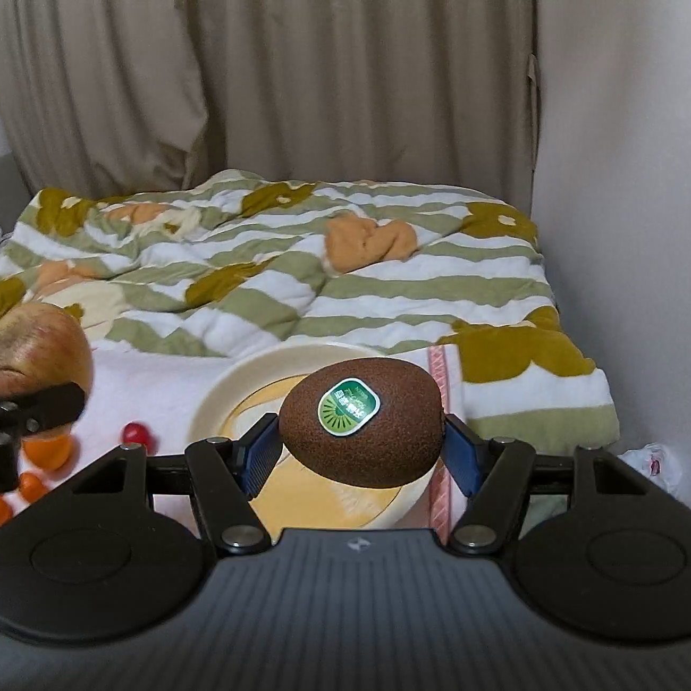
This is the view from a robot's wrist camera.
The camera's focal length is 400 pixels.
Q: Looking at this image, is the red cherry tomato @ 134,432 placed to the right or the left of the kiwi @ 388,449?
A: left
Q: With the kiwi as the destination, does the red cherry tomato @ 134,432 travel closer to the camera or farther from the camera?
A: closer
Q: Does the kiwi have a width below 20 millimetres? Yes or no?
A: no
